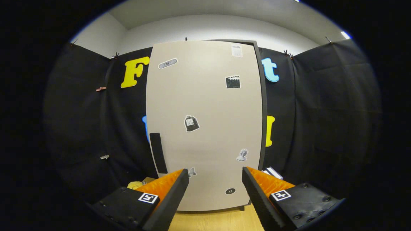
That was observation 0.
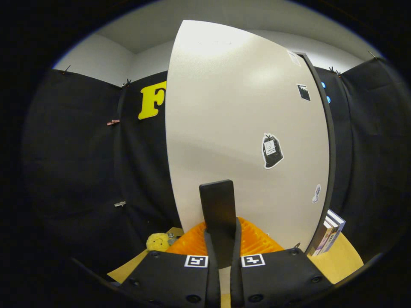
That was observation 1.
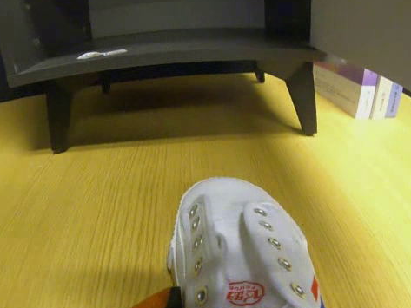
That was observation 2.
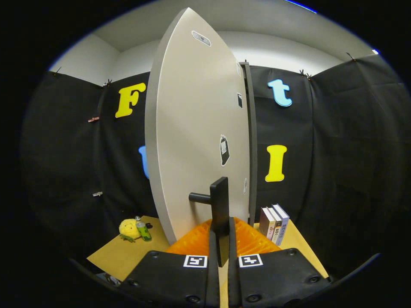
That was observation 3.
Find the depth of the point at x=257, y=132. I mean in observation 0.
The camera is 12.3 in from the point at x=257, y=132.
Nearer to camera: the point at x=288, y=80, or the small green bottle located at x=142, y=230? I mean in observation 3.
the small green bottle located at x=142, y=230
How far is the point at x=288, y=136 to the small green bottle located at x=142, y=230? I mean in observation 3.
Roughly 46.8 in in a straight line.
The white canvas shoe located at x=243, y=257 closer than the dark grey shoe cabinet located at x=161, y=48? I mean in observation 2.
yes
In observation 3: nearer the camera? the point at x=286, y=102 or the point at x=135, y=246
The point at x=135, y=246 is nearer.
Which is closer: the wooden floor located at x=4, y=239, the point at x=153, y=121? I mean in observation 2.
Should be the wooden floor located at x=4, y=239.
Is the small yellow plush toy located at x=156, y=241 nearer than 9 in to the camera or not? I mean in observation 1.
no
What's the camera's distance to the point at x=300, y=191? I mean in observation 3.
Roughly 36.5 in.
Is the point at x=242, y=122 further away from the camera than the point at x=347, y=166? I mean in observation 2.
yes
